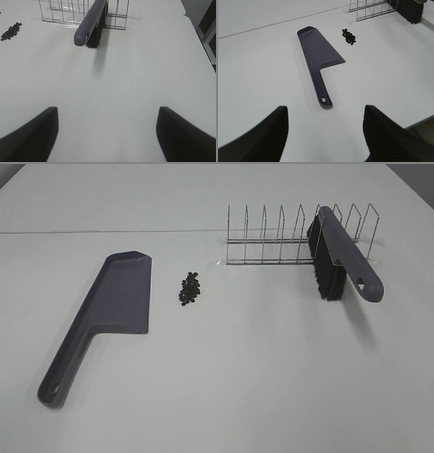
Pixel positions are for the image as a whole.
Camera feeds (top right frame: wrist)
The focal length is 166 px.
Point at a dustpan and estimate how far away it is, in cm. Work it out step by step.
Location: (318, 55)
Edge pixels: (309, 70), (344, 59)
Apparent size = √((344 - 309)² + (70 - 59)²) = 37 px
True size ≈ 11.5 cm
Depth = focal length × true size / apparent size = 166 × 11.5 / 37 = 51.6 cm
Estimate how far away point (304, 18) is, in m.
0.70
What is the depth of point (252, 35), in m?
0.65
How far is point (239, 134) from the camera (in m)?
0.39
